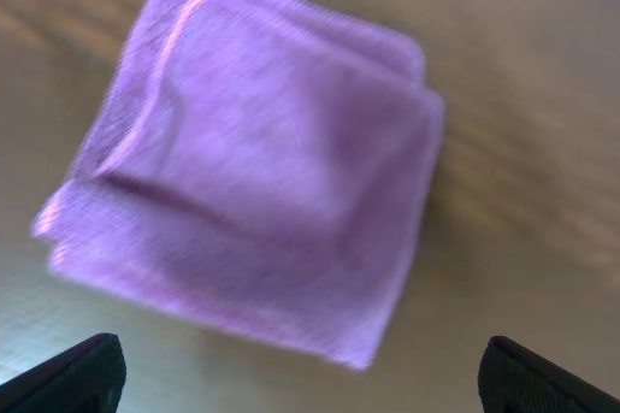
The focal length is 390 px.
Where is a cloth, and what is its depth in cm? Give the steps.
Pixel: (231, 212)
Edge pixels: (100, 113), (420, 218)
Span in pixels = sqrt((420 - 100)^2 + (218 - 113)^2) = 337 px
Physical span: about 15.3 cm
Distance = focal length * physical span / span in pixels = 390 * 15.3 / 337 = 17.7 cm
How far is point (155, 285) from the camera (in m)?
0.16
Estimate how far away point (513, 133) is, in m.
0.24
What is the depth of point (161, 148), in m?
0.16
